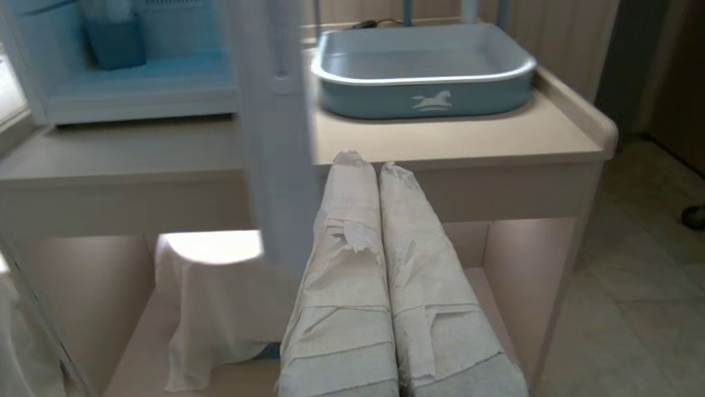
<question>Of the two, pixel (85, 58) and pixel (559, 165), which is closest to the camera?</question>
<answer>pixel (559, 165)</answer>
<question>How much distance separates the camera from pixel (139, 192)? Round it.</question>
<answer>60 cm</answer>
<question>how far is it pixel (654, 138) to pixel (244, 374)
Round it.</question>
<answer>249 cm</answer>
<question>Guess how far pixel (637, 193) is from the lens. Round it.</question>
<answer>205 cm</answer>
